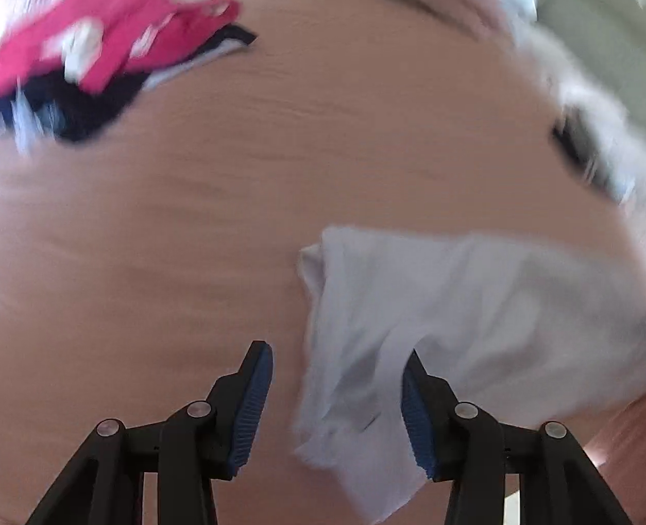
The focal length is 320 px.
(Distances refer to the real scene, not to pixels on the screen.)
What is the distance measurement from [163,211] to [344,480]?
0.17 metres

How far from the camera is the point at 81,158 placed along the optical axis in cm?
16.2

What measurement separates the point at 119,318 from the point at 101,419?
0.05m

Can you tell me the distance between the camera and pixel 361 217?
196 mm

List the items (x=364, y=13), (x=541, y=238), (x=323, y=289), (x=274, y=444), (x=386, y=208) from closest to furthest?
(x=274, y=444) → (x=323, y=289) → (x=386, y=208) → (x=541, y=238) → (x=364, y=13)

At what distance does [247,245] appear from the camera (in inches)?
6.62

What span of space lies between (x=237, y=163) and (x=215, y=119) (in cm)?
4.8

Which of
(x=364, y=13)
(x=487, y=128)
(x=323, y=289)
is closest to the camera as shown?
(x=323, y=289)

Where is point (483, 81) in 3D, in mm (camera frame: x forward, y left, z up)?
(373, -237, 270)

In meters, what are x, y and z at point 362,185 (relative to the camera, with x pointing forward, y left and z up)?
(0.209, -0.026, 0.052)

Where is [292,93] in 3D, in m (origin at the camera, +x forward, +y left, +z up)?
(0.239, 0.026, 0.141)

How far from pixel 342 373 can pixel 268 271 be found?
2.54 inches

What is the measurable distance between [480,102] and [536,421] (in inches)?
14.18

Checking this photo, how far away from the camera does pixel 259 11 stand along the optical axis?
0.31 meters

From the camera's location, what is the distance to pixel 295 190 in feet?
0.63

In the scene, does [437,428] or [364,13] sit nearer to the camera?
[437,428]

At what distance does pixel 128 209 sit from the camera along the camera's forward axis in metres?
0.16

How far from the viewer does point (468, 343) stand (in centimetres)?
17.0

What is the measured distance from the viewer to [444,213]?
0.22 m

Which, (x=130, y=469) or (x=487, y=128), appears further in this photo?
(x=487, y=128)

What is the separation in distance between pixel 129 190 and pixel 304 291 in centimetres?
12.3

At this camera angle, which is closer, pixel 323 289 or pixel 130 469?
pixel 130 469

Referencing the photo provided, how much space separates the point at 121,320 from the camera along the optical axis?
0.435ft
